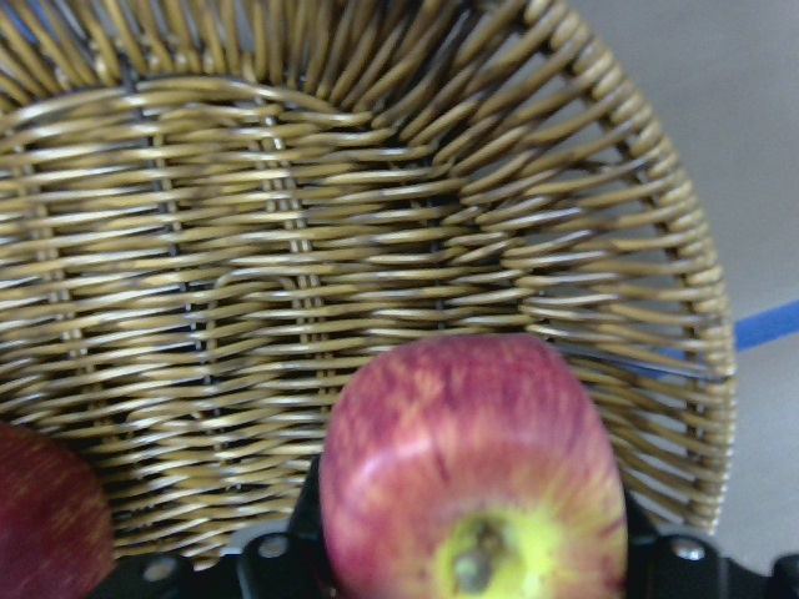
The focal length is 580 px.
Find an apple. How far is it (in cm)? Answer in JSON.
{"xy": [470, 483], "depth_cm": 11.2}
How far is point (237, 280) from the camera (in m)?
0.18
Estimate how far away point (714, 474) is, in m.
0.17
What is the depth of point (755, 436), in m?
0.21
